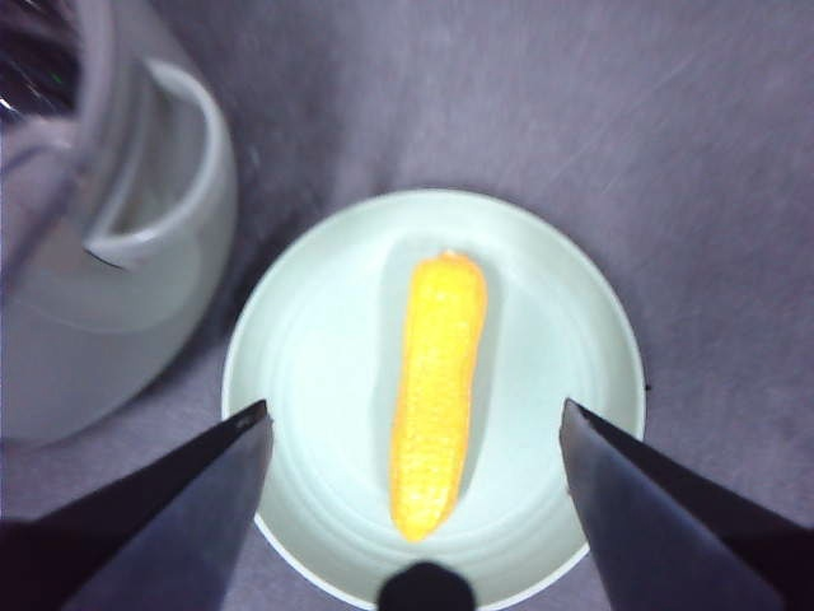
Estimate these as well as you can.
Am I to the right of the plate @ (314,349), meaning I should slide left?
Yes
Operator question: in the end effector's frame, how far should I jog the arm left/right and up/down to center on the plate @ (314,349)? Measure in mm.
54 millimetres left / 60 millimetres down
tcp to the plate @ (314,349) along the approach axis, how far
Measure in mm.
159 millimetres
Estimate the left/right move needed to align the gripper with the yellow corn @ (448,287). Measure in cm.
1.5 centimetres right
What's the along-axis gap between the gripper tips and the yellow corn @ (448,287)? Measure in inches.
5.4 inches
